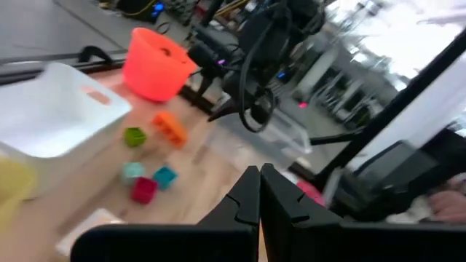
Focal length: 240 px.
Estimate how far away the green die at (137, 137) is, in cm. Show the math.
True size: about 3.8 cm
Opposite edges: (124, 137), (145, 137)
Size in pixels = 145 - 124 = 21 px
Depth = focal length * true size / size in pixels = 240 * 3.8 / 21 = 43.4 cm
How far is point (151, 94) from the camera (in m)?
0.607
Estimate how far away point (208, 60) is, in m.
0.389
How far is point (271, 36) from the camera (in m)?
0.324
